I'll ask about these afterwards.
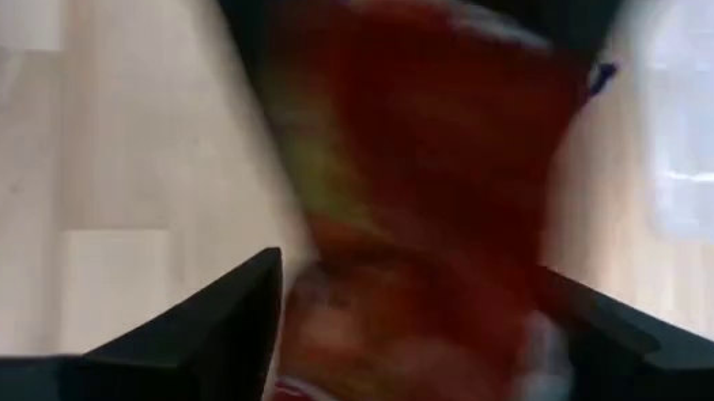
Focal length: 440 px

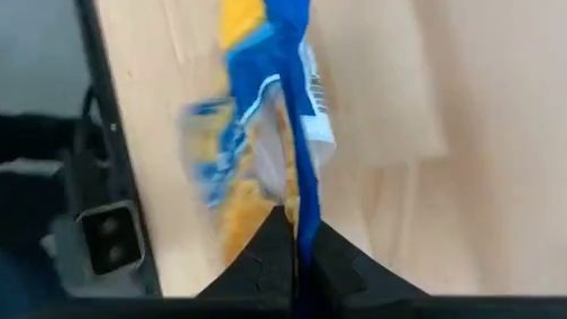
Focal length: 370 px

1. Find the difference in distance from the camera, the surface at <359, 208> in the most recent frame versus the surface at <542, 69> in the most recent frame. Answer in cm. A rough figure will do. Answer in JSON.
{"estimate_cm": 3}
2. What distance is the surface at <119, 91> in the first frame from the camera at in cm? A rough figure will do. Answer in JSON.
{"estimate_cm": 19}
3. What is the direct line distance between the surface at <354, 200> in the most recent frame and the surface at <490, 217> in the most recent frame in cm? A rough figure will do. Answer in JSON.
{"estimate_cm": 6}
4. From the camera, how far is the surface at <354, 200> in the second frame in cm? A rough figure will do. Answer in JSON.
{"estimate_cm": 19}
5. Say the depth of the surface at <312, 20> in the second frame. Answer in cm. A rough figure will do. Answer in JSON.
{"estimate_cm": 18}
